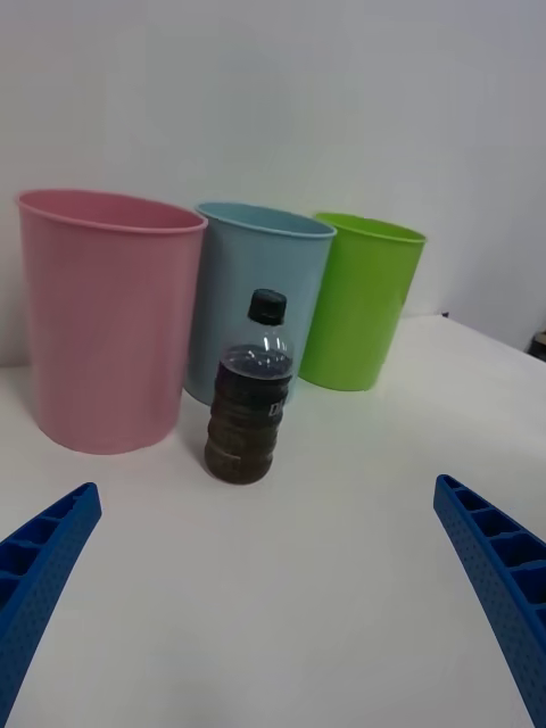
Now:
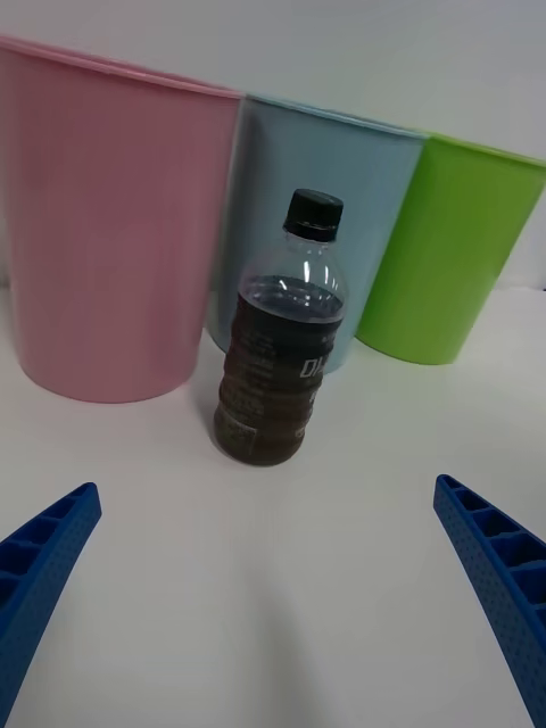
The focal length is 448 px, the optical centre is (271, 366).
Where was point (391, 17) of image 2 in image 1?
[298, 136]
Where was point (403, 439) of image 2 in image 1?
[343, 451]
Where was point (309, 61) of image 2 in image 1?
[241, 171]
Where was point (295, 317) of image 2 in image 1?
[262, 376]
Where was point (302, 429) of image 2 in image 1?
[271, 453]
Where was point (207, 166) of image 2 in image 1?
[187, 274]
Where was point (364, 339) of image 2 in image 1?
[304, 377]
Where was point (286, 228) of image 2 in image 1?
[249, 316]
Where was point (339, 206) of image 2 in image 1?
[284, 301]
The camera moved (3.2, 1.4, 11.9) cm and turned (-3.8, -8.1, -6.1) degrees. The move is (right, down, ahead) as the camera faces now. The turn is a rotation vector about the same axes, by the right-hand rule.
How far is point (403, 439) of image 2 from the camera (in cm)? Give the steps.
Match in image 1: (343, 451)
Lens distortion: small
Without the rotation = (343, 451) rotated by (3.8, 8.1, 6.1) degrees = (400, 433)
Disparity in y = 433 - 439 = -6 px, too small to triangulate
Depth by eye ≈ 37.8 cm
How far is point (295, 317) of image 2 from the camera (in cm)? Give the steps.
Match in image 1: (262, 376)
Lens distortion: small
Without the rotation = (262, 376) rotated by (3.8, 8.1, 6.1) degrees = (326, 349)
Disparity in y = 349 - 317 = 32 px
Pixels from centre = 349 - 366 = -17 px
Depth = (focal length × move down - pixels from centre × move ahead) / disparity = (448 × 1.4 - (-17) × 11.9) / 32 = (627.2 - (-202.3)) / 32 = 829.5 / 32 = 25.9 cm
